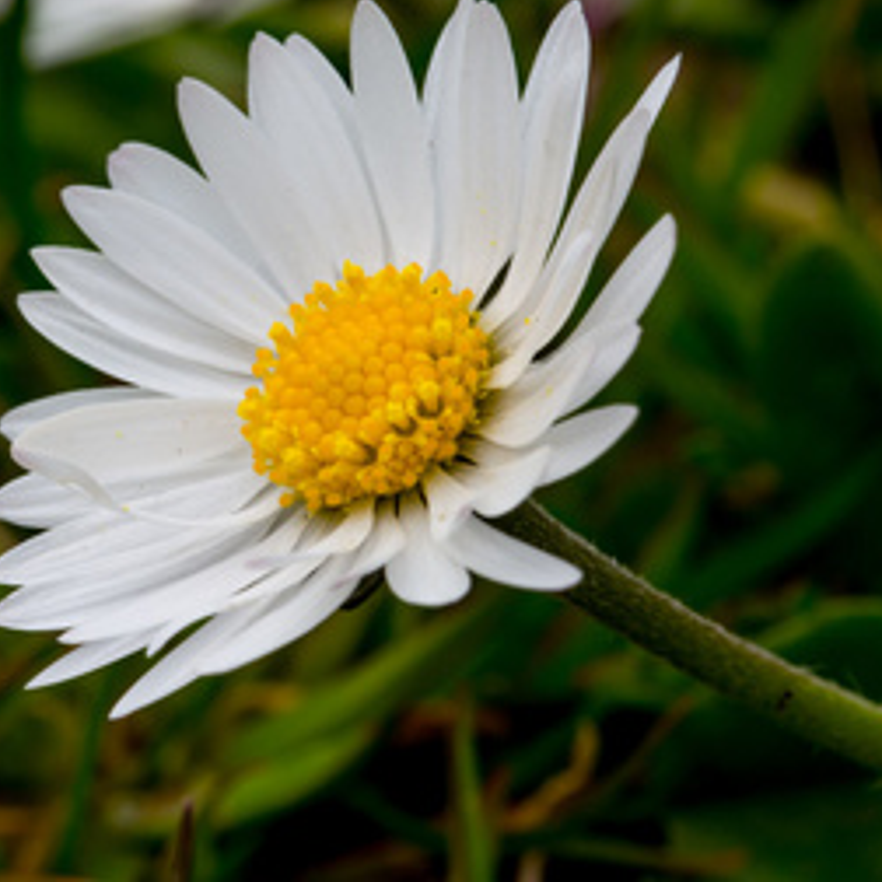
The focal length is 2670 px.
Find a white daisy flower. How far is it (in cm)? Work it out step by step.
Location: (323, 348)
Endpoints: (36, 684), (666, 68)
Size in the image = √((666 − 36)² + (684 − 68)²) = 881 px
Real size ≈ 2.5 cm
Distance from the camera = focal length × real size ÷ size in the image = 2670 × 2.5 ÷ 881 = 7.6 cm
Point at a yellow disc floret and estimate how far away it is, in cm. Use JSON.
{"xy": [365, 386], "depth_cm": 7.6}
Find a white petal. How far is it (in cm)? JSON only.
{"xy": [551, 138], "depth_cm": 7.2}
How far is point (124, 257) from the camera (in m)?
0.079
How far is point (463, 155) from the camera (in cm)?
7.6
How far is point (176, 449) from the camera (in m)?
0.078
